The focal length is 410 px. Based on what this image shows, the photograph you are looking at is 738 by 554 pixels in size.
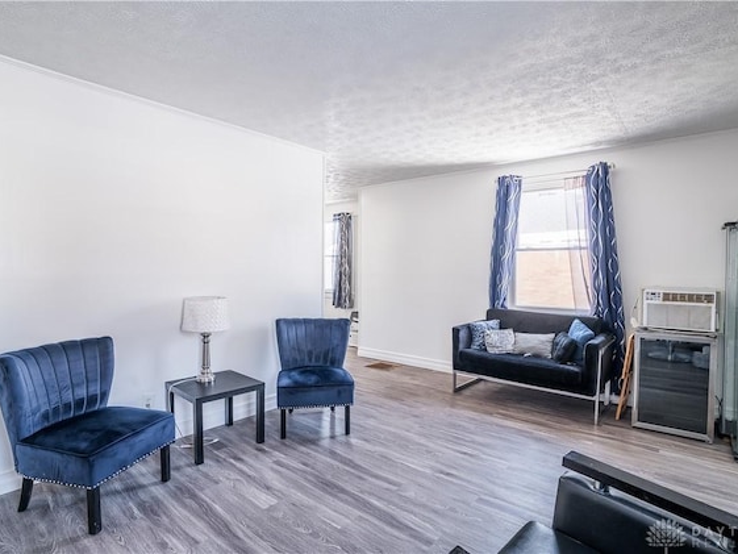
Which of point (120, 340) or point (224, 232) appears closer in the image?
point (120, 340)

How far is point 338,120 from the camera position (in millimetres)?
3459

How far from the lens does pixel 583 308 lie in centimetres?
443

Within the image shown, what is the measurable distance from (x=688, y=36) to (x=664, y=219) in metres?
2.22

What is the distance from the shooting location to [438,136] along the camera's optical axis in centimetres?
385

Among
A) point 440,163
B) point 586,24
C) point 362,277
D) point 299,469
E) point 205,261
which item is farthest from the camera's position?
point 362,277

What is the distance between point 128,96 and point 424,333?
4183 mm

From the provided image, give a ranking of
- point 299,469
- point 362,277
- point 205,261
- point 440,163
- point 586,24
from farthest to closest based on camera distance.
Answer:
point 362,277, point 440,163, point 205,261, point 299,469, point 586,24

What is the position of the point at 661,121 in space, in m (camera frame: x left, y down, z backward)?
(-2.44, -1.30, -3.42)

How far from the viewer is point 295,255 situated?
427 cm

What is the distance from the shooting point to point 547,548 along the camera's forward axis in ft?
4.60

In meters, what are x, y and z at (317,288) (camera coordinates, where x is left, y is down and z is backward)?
(0.56, 0.13, -4.51)

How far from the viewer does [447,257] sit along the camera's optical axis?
17.7ft

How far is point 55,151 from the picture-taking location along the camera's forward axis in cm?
270

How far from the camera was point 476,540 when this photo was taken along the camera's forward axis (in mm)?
2106

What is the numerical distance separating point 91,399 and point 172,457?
2.47 feet

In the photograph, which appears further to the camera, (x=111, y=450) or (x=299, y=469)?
(x=299, y=469)

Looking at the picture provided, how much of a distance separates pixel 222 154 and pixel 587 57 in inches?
112

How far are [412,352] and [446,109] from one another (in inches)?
136

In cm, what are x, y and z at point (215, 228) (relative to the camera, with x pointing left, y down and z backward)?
(133, -42, -357)

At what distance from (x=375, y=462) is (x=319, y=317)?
68.4 inches

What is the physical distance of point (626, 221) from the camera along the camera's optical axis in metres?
4.13
